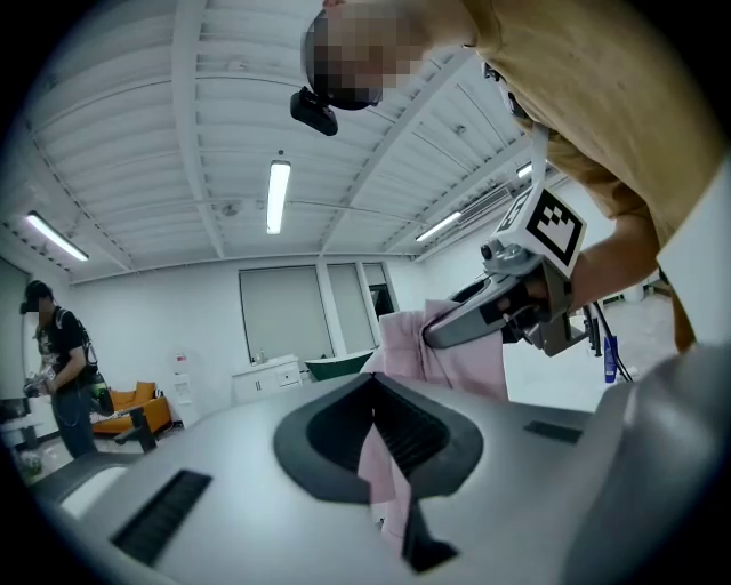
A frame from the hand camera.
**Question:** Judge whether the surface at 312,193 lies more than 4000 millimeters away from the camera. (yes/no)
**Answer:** No

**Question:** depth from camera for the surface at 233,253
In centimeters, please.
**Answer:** About 260 centimeters

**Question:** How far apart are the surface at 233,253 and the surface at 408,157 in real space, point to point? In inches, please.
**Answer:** About 126 inches

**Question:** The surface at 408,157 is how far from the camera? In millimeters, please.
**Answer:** About 1857 millimeters

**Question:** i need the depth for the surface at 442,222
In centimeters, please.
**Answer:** About 314 centimeters

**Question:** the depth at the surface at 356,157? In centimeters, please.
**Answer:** About 173 centimeters

